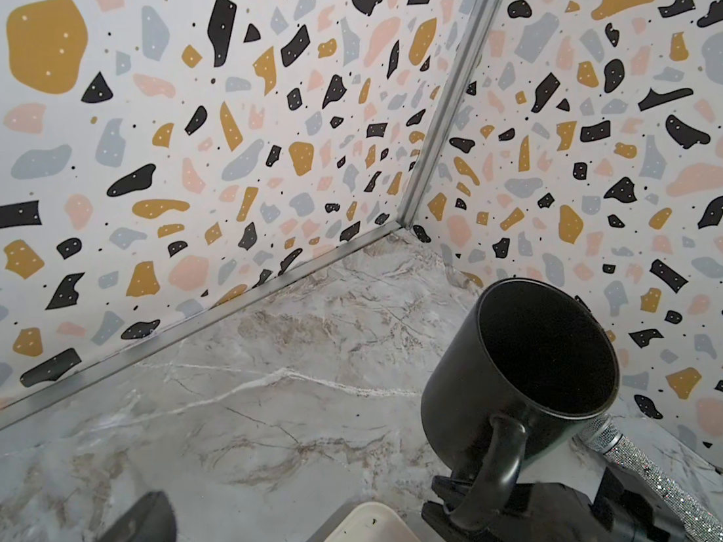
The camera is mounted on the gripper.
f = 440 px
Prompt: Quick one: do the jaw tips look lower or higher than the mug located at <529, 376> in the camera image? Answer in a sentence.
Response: The jaw tips are lower in the camera image.

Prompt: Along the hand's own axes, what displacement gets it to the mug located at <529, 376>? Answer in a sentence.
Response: Move the gripper 12.0 cm to the right, 10.6 cm down and 16.8 cm forward.

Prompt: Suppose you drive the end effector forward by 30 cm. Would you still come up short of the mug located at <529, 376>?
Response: nope

